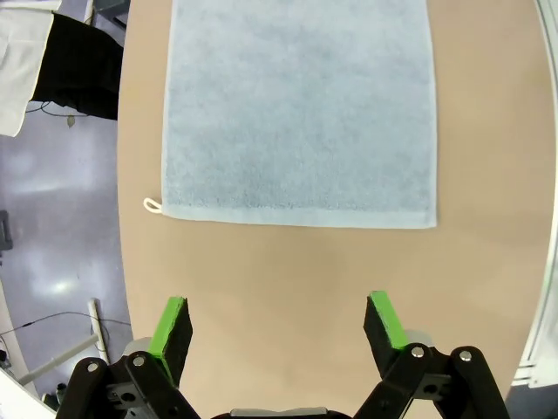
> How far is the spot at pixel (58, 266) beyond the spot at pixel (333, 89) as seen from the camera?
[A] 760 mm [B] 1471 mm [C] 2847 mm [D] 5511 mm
[B]
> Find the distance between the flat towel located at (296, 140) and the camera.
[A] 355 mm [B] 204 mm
[A]
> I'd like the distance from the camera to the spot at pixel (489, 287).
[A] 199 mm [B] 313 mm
[B]
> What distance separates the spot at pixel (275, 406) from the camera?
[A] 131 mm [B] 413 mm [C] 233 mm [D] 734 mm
[B]
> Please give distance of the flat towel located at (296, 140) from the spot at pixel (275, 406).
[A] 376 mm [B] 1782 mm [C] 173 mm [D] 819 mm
[A]
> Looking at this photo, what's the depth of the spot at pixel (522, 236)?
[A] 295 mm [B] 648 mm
[A]
